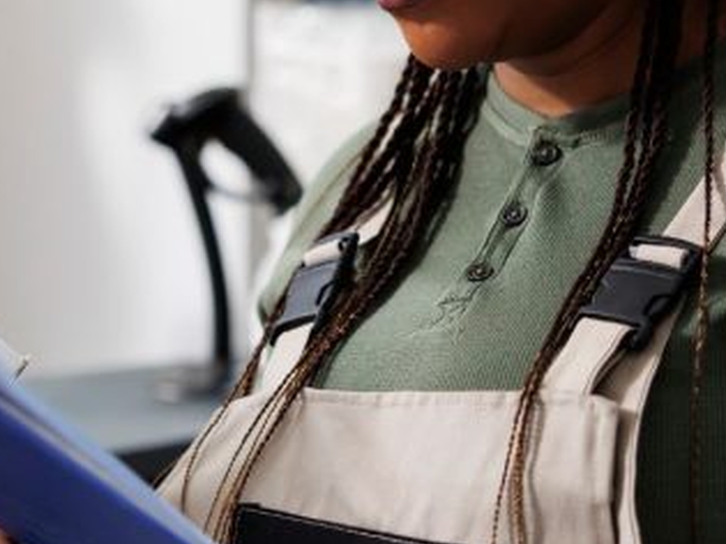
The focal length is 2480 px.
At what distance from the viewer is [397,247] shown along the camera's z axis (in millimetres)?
1250

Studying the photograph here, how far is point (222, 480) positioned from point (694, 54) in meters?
0.31

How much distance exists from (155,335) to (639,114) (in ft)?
7.61

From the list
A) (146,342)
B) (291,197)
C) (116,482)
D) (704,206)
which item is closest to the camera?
(116,482)

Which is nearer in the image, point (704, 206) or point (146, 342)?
point (704, 206)

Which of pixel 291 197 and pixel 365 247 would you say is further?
pixel 291 197

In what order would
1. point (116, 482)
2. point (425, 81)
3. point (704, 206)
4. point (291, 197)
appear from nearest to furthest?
1. point (116, 482)
2. point (704, 206)
3. point (425, 81)
4. point (291, 197)

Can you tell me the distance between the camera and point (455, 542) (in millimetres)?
1114

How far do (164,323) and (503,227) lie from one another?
7.43 ft

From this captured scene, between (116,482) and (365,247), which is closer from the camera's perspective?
(116,482)

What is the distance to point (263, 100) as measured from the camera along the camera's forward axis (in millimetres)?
2713

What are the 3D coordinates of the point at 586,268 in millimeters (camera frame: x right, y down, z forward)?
(102, -2, 1141)

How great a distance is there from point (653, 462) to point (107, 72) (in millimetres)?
2457

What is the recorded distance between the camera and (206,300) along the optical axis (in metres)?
3.33

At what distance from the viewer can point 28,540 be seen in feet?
3.49

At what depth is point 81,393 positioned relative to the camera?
8.57ft

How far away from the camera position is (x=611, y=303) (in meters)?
1.10

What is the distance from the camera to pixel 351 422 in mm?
1178

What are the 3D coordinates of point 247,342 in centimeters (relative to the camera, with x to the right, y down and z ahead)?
(-14, 9, 302)

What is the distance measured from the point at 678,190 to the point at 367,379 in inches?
7.0

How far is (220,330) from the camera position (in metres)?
2.74

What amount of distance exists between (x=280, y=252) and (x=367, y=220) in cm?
11

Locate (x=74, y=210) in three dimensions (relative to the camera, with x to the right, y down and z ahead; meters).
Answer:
(-0.41, -0.09, 3.55)
